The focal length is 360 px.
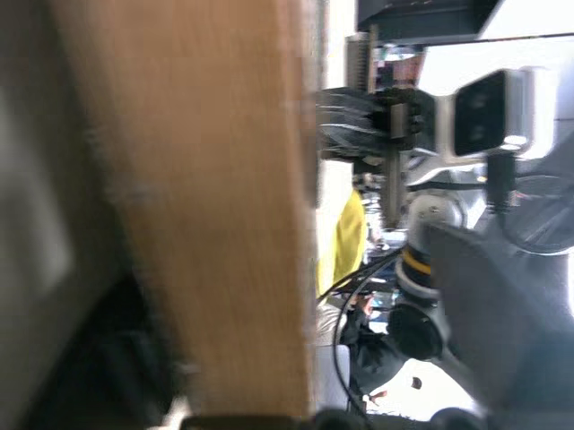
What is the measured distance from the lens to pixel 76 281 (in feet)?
0.272

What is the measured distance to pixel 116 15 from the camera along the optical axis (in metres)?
0.047

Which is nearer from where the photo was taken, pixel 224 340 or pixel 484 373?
pixel 224 340

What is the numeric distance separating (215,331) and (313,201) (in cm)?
3.0

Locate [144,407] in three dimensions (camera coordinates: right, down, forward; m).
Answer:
(-0.030, 0.041, 0.074)

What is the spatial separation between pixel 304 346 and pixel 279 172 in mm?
34

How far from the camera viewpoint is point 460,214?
29.0 cm

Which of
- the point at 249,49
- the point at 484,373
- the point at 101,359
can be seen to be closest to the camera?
the point at 249,49

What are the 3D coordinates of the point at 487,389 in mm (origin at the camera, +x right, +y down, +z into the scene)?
(49, 43, 86)

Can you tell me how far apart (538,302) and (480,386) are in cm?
2.6

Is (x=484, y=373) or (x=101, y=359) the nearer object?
(x=101, y=359)

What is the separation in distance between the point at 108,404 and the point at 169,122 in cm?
6.1

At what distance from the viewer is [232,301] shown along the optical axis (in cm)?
6.1

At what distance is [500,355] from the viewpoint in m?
0.091

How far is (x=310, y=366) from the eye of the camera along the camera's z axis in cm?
6.8

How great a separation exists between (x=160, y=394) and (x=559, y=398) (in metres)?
0.075

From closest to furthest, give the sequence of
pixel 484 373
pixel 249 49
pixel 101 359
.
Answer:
pixel 249 49 → pixel 101 359 → pixel 484 373

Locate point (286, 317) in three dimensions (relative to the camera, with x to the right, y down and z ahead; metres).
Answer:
(0.000, 0.018, 0.062)

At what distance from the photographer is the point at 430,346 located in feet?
1.114

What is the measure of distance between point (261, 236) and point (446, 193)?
279mm

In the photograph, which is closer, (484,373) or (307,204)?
(307,204)

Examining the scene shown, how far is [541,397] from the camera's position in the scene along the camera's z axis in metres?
0.062

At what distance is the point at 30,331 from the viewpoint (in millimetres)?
81
